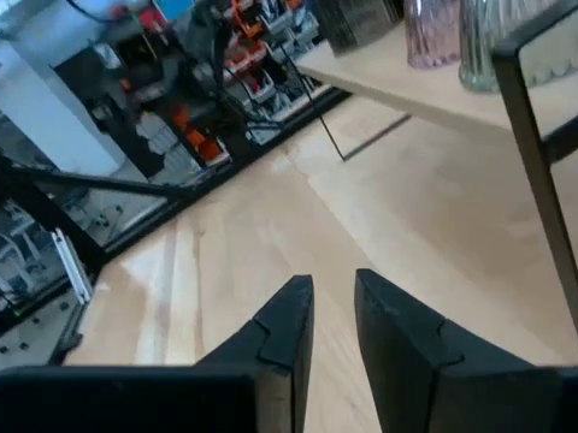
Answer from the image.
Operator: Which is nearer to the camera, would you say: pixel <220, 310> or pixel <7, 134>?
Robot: pixel <220, 310>
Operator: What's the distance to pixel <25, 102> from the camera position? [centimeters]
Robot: 398.3
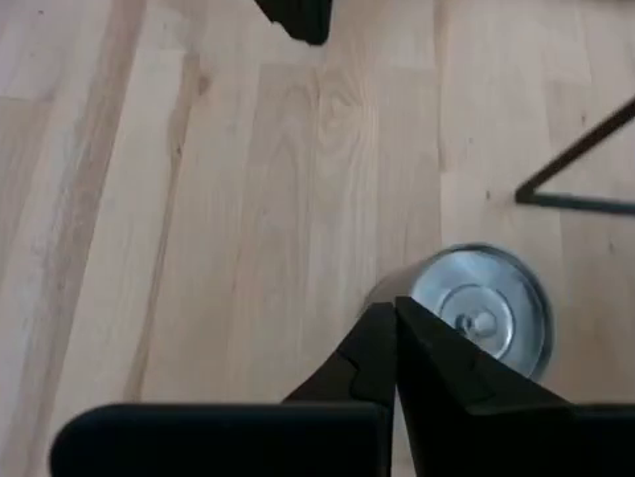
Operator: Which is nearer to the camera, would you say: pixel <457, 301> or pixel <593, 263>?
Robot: pixel <457, 301>
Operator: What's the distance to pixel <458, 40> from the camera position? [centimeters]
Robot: 36.2
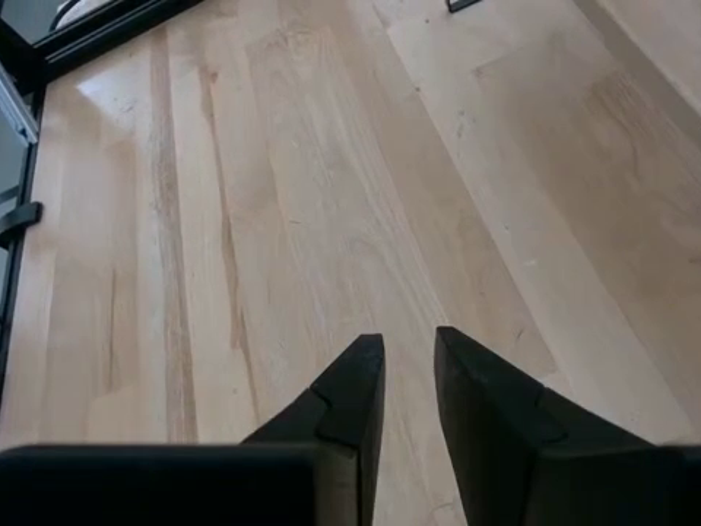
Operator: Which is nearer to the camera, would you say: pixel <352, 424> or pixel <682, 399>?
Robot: pixel <352, 424>
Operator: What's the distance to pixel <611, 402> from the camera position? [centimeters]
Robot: 24.9
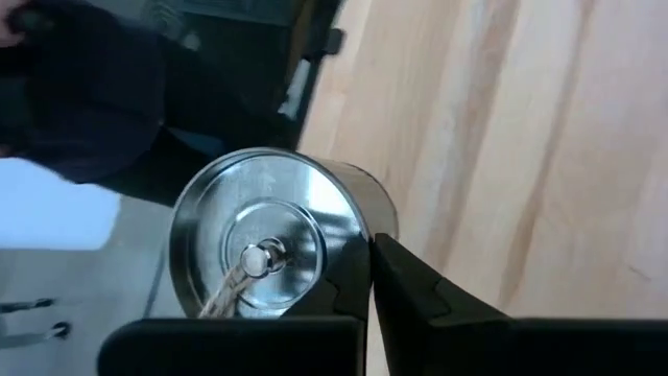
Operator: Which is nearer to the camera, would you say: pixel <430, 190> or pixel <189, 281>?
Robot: pixel <189, 281>
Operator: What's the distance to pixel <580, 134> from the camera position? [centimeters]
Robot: 21.5
